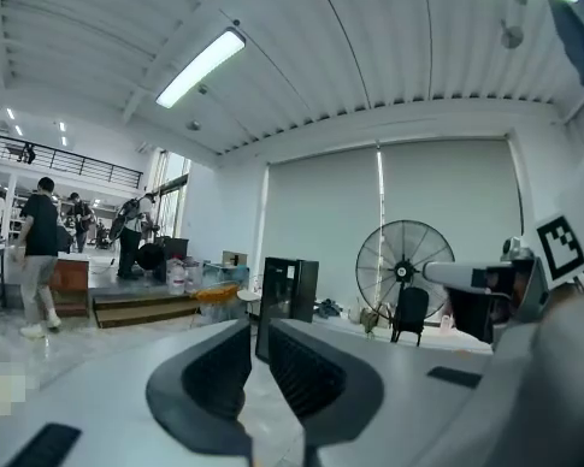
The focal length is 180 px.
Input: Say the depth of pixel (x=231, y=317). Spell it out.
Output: Two hundred forty-one centimetres.
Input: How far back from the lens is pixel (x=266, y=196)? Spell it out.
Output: Three hundred four centimetres.
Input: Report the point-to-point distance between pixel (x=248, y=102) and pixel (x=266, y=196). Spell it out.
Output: One hundred fifty centimetres.
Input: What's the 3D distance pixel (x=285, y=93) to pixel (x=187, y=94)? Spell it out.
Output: One hundred twenty-two centimetres.
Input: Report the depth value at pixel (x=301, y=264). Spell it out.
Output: One hundred sixty centimetres.
